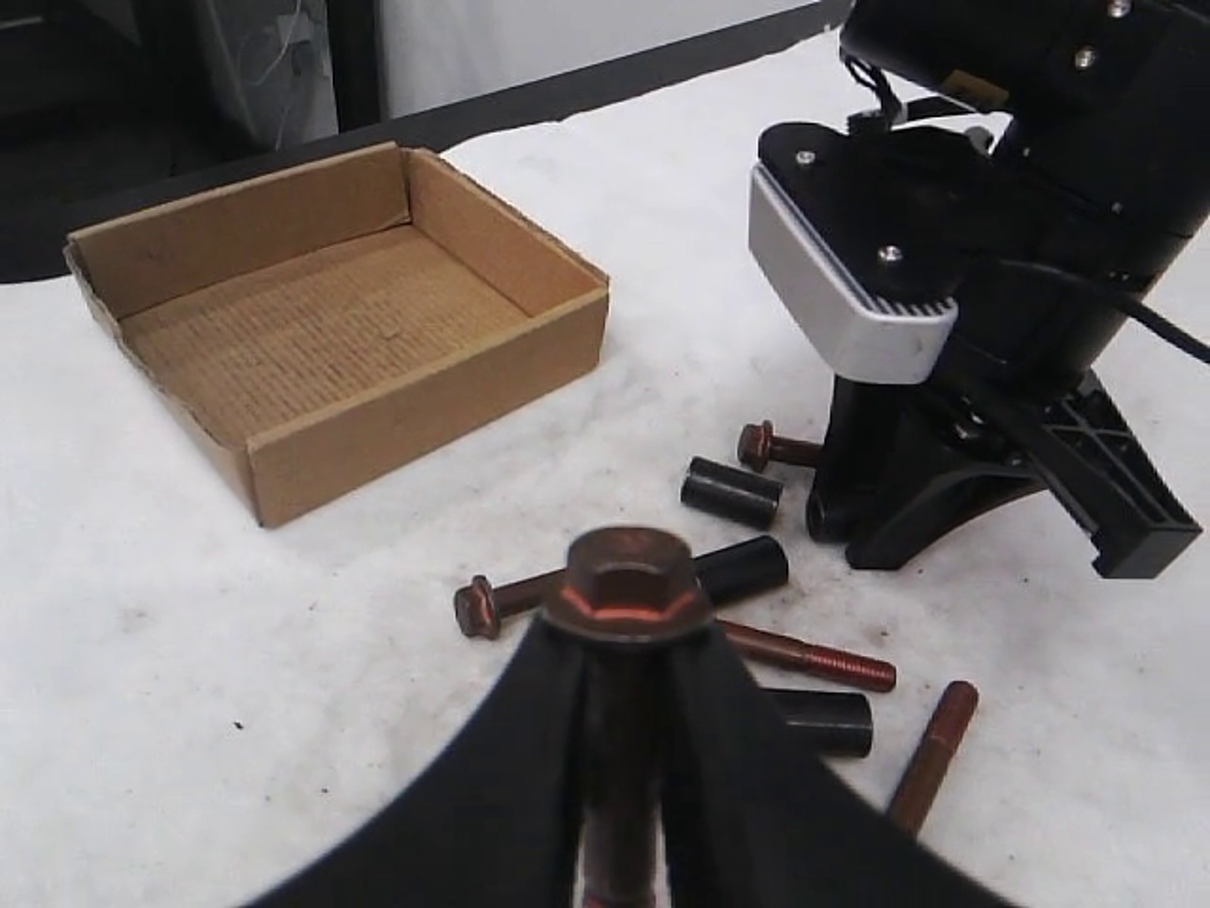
Which way must the camera pan, right or left, for the brown cardboard box at <333, 316> to leave the frame without ever passing the middle?
a) right b) left

a) right

If you kept only the pixel columns with index below width / 2, would the rusty bolt at <863, 672> still be visible?
a) no b) yes

a) no

